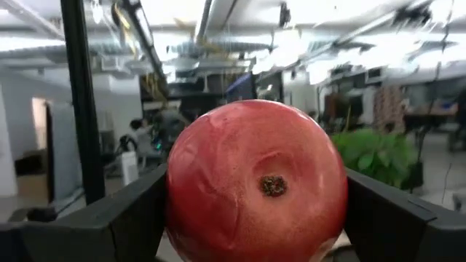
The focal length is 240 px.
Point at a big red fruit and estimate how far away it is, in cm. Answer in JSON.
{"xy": [256, 181], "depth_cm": 7.8}
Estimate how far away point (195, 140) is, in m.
0.084
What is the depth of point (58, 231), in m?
0.043
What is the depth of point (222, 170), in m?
0.077
